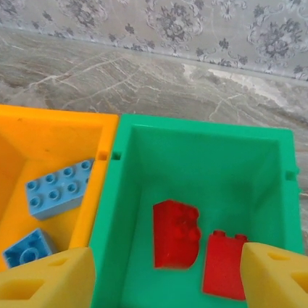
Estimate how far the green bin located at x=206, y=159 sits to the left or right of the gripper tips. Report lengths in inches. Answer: right: 1.3
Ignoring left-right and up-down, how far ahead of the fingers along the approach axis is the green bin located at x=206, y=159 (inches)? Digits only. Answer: 4.9
